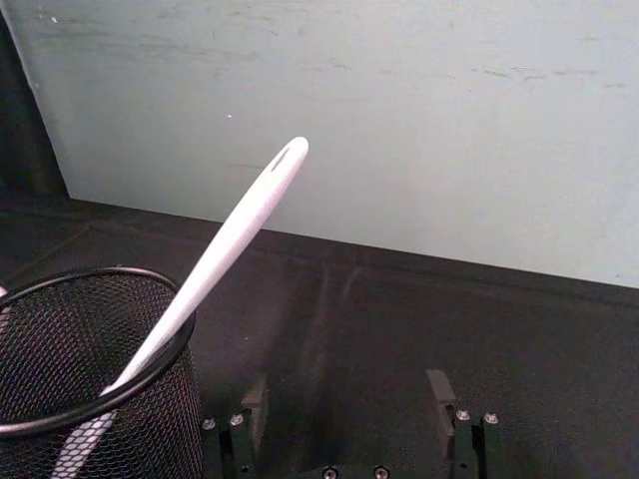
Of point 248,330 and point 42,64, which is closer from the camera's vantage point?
point 248,330

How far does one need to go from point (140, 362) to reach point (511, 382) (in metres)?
0.235

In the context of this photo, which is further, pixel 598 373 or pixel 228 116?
pixel 228 116

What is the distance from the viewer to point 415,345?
0.957ft

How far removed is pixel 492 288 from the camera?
0.343 metres

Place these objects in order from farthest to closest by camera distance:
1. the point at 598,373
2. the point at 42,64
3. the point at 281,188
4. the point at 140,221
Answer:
1. the point at 42,64
2. the point at 140,221
3. the point at 598,373
4. the point at 281,188

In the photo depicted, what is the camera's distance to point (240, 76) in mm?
650

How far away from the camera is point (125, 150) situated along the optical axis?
77.9cm

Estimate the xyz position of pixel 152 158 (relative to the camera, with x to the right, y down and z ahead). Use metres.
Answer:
(-0.329, -0.162, 0.772)

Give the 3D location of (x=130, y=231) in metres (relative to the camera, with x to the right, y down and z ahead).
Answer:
(-0.197, -0.009, 0.410)

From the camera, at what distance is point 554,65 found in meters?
0.535

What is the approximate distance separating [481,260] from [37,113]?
35.06 inches

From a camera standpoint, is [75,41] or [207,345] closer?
[207,345]

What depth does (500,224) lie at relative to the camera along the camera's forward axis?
0.667 meters

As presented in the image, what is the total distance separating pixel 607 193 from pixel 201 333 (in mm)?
628

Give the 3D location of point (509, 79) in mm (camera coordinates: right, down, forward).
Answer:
(272, -229, 556)

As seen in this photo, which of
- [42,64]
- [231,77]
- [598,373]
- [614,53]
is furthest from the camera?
[42,64]

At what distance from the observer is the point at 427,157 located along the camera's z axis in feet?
2.100

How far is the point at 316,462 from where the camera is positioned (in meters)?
0.222

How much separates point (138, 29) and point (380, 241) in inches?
21.98

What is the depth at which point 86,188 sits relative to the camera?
0.854 meters

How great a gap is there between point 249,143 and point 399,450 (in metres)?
0.589

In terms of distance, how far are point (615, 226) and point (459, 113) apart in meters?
0.310
